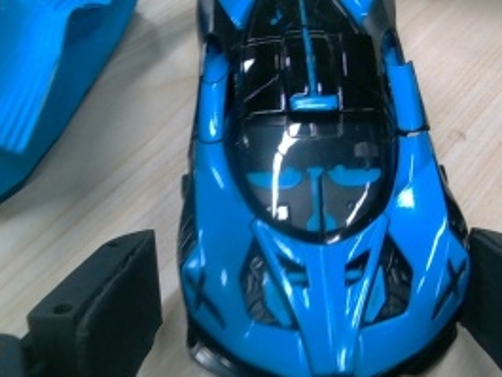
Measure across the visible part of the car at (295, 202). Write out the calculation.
Physical size ≈ 6.4 cm
Opposite edges: (184, 202), (455, 202)
Apparent size = 455 - 184 = 271 px
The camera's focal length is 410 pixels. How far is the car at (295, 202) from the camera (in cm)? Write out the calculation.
Distance from the camera = focal length × physical size / apparent size = 410 × 6.4 / 271 = 9.7 cm
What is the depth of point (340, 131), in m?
0.101
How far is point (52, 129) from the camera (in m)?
0.130
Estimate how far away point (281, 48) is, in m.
0.111
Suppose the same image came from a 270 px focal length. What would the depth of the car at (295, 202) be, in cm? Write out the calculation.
Distance from the camera = focal length × physical size / apparent size = 270 × 6.4 / 271 = 6.4 cm
